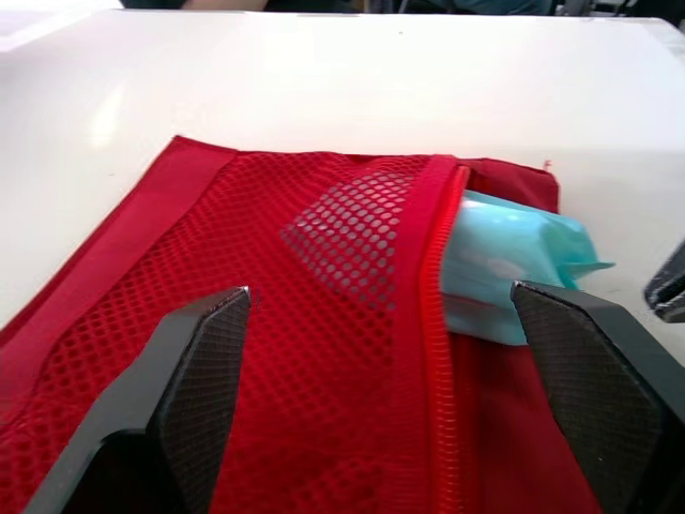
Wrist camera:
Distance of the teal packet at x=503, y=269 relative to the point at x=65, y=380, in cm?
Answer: Roughly 13.6 centimetres.
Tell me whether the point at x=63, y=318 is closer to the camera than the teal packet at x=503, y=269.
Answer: No.
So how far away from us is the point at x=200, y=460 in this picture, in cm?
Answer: Roughly 6.8 centimetres.
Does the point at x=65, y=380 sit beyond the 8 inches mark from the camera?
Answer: No.
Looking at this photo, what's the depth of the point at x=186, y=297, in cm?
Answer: Roughly 14.9 centimetres.
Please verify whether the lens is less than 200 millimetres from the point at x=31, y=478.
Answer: Yes.
